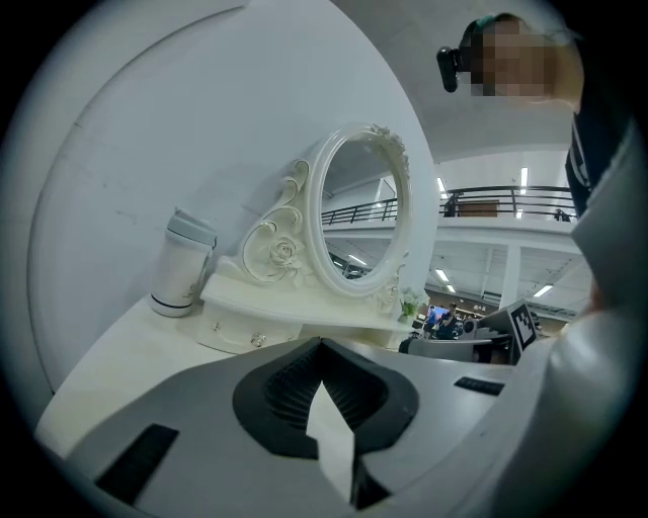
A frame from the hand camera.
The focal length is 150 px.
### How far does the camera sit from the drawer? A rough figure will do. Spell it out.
twenty centimetres

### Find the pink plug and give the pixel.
no pink plug in view

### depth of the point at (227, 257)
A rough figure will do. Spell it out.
thirty centimetres

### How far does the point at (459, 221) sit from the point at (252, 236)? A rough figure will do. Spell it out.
three hundred seventy centimetres

